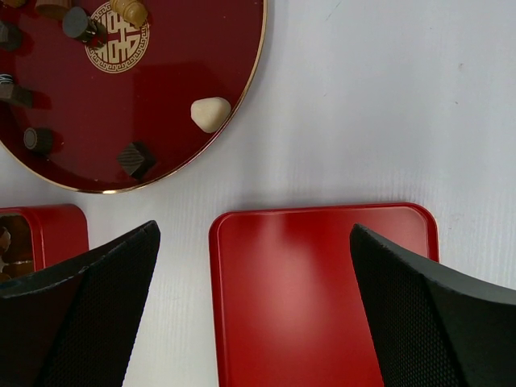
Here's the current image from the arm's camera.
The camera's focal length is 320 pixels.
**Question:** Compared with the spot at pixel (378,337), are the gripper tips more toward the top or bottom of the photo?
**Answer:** Top.

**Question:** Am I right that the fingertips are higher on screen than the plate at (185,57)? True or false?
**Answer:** False.

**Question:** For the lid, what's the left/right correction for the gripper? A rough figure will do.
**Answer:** 56 mm to the right.

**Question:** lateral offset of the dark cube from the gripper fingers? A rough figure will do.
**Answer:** 108 mm to the left.

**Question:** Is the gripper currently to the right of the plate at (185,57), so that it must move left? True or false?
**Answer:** True.

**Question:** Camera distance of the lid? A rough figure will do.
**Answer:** 266 mm.

